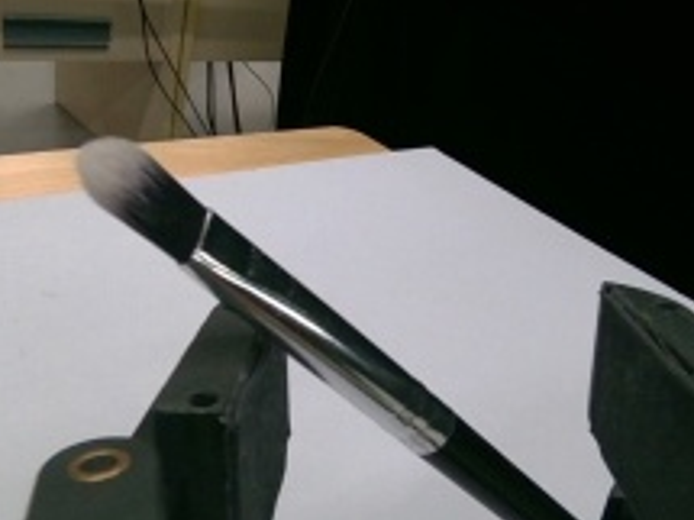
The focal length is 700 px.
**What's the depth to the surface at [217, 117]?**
191.8cm

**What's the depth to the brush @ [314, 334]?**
8.0cm

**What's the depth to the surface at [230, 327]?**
8.4cm

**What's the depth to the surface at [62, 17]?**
143.1cm

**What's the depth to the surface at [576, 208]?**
131.1cm

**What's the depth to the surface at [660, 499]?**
9.3cm

